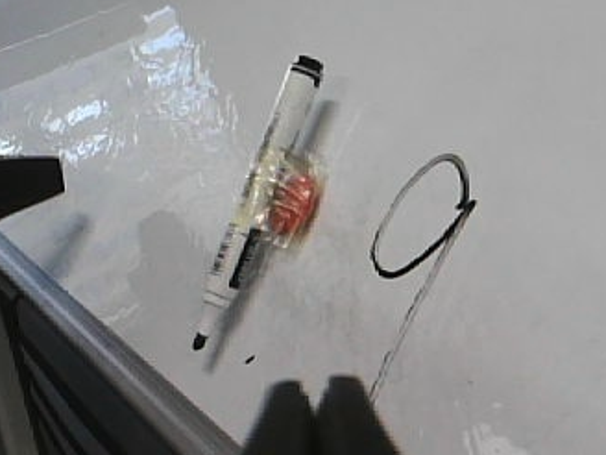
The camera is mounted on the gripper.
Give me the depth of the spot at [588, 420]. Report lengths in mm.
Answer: approx. 266mm
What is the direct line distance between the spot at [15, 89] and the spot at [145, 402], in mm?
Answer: approx. 419mm
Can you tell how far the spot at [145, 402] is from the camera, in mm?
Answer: approx. 436mm
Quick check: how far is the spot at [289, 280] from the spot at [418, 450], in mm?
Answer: approx. 109mm
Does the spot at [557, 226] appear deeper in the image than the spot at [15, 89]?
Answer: no
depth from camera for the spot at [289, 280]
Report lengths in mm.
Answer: approx. 394mm
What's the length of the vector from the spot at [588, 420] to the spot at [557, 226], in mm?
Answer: approx. 65mm
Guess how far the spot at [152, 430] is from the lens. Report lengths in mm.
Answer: approx. 425mm
